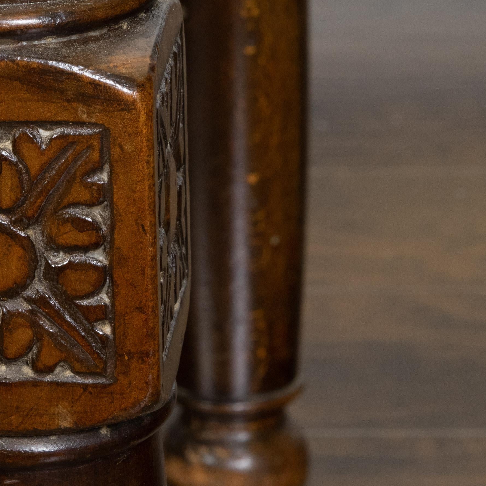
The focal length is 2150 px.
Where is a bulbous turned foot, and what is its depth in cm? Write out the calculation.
Position in the image: (235, 454)
Edges: (164, 455), (306, 452)
Size in the image = √((306 - 164)² + (455 - 452)²) = 142 px
True size ≈ 4.9 cm
Distance from the camera = focal length · true size / size in the image = 2150 · 4.9 / 142 = 74.2 cm
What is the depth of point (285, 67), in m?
0.684
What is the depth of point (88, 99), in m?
0.407
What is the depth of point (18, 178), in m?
0.414
